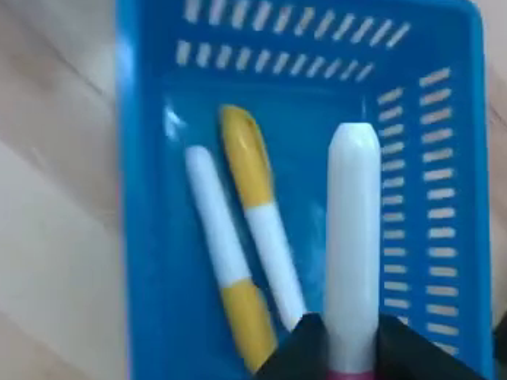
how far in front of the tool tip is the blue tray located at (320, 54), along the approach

9.2cm

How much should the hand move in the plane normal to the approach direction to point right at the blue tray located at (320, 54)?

0.5cm to the left / 6.2cm up

